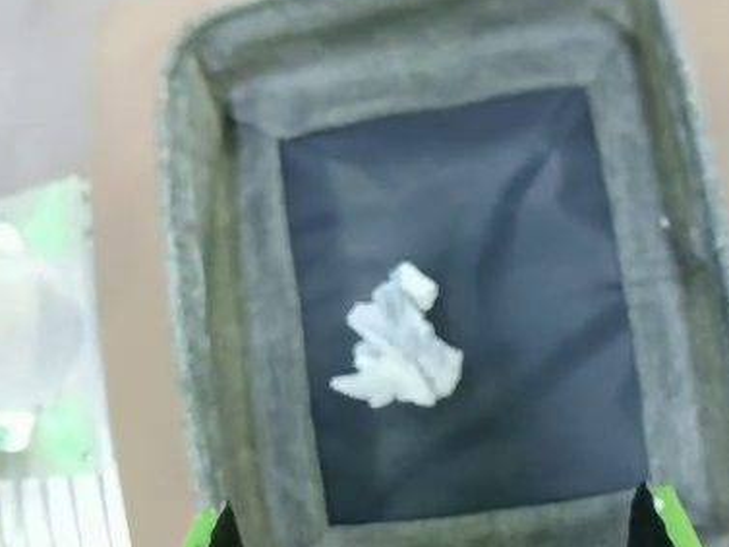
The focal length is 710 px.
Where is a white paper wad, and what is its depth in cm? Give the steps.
Pixel: (401, 341)
Opposite edges: (388, 405), (422, 272)
Apparent size = √((422 − 388)² + (405 − 272)²) = 137 px
Actual size ≈ 6.6 cm
Distance = focal length × actual size ÷ apparent size = 710 × 6.6 ÷ 137 = 34.2 cm
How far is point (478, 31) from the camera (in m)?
0.33
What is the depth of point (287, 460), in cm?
34.5
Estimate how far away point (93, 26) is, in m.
1.41
